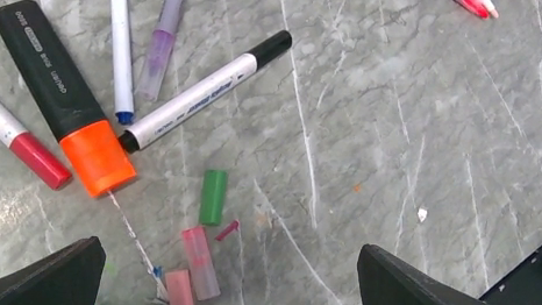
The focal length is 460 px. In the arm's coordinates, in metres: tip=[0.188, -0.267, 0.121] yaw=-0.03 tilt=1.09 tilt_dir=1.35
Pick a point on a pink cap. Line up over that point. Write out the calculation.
Pink cap: at (177, 279)
Where the gripper would land: (168, 261)
Gap right in the image: about 0.003 m
Gap up in the image: about -0.010 m
Image right, in the arm's axes = (cos(yaw), sin(yaw)) = (cos(-0.03), sin(-0.03)) = (1.000, -0.030)
Image up, in the arm's axes = (-sin(yaw), cos(yaw)) = (0.030, 1.000)
Move = gap right * image right + gap up * image up = 0.003 * (1.000, -0.030) + (-0.010) * (0.030, 1.000) = (0.003, -0.010) m
New position = tip + move = (0.188, -0.267) + (0.003, -0.010) = (0.191, -0.277) m
Distance to move = sqrt(0.003^2 + (-0.010)^2) = 0.010 m
Lined up already (within 0.02 m)? 0.010 < 0.02, so yes
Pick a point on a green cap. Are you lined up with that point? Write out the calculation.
Green cap: at (216, 178)
Where the gripper would land: (168, 261)
Gap right in the image: about 0.023 m
Gap up in the image: about 0.046 m
Image right, in the arm's axes = (cos(yaw), sin(yaw)) = (cos(-0.03), sin(-0.03)) = (1.000, -0.030)
Image up, in the arm's axes = (-sin(yaw), cos(yaw)) = (0.030, 1.000)
Move = gap right * image right + gap up * image up = 0.023 * (1.000, -0.030) + 0.046 * (0.030, 1.000) = (0.024, 0.045) m
New position = tip + move = (0.188, -0.267) + (0.024, 0.045) = (0.212, -0.222) m
Distance to move = sqrt(0.024^2 + 0.045^2) = 0.051 m
Lined up (within 0.02 m)? 0.051 >= 0.02, so no
